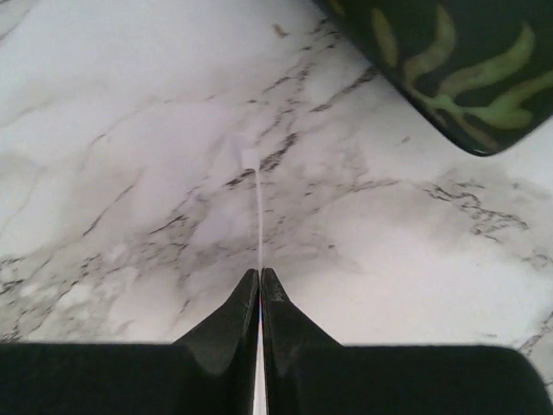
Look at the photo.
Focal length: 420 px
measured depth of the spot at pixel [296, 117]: 15.1 cm.
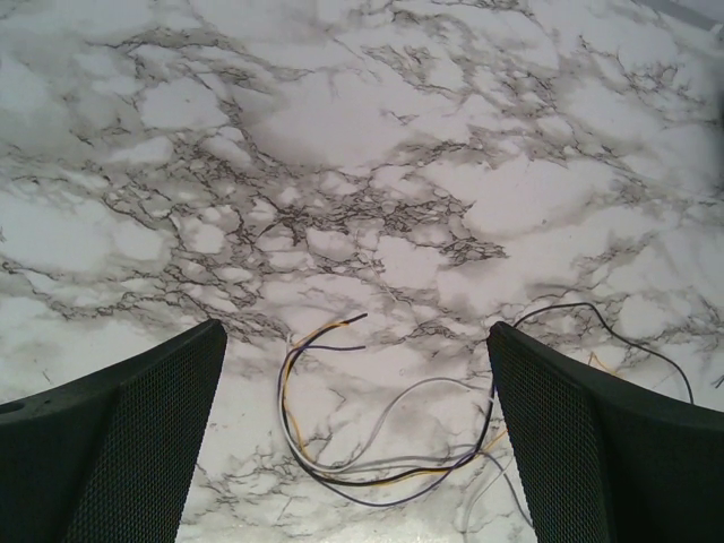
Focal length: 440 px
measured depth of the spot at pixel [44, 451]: 6.5 cm.
